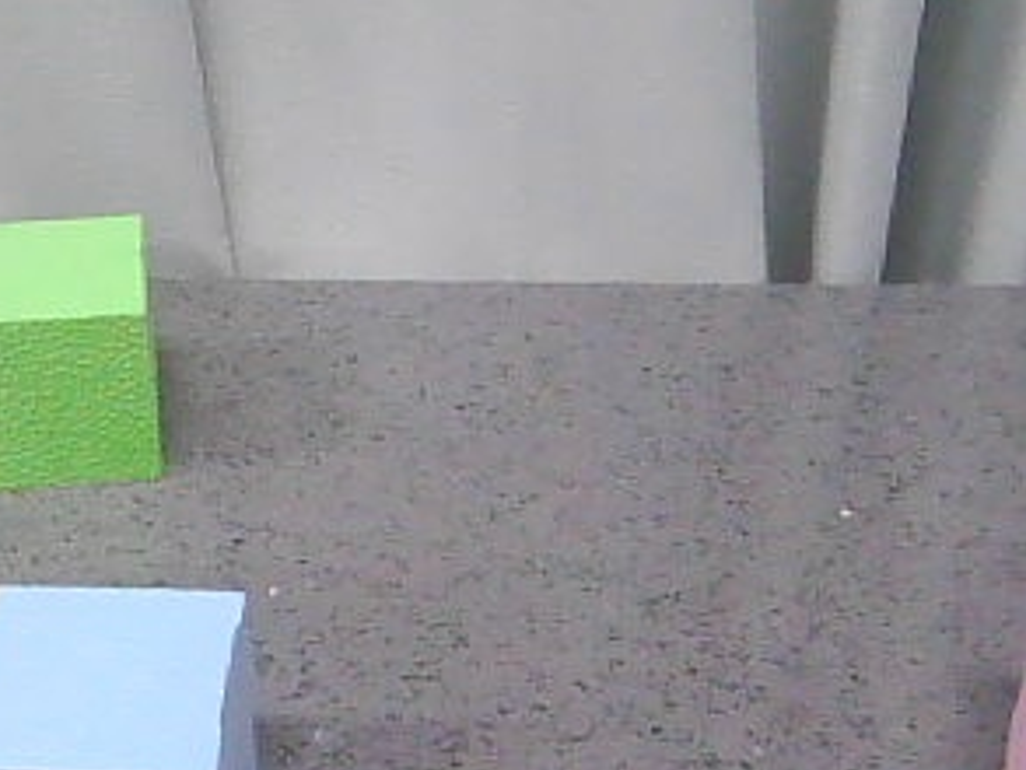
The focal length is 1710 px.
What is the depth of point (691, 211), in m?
0.620
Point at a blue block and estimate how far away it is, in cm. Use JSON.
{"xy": [96, 754], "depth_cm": 35.6}
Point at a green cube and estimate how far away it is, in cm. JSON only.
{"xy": [43, 299], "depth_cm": 50.7}
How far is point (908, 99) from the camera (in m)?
0.617
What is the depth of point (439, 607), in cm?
48.8
